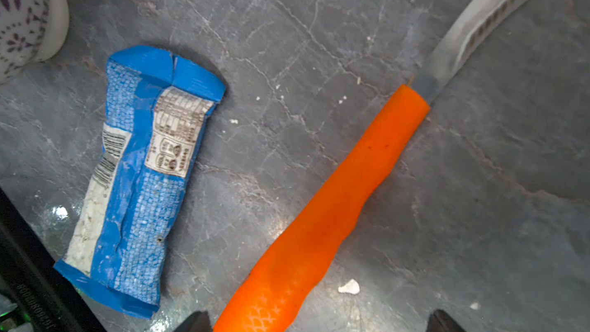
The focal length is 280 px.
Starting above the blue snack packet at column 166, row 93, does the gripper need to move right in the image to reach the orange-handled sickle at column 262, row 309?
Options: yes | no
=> yes
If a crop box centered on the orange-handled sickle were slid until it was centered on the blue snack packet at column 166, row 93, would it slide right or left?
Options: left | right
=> left
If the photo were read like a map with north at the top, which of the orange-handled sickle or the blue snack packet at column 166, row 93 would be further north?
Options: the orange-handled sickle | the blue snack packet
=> the blue snack packet
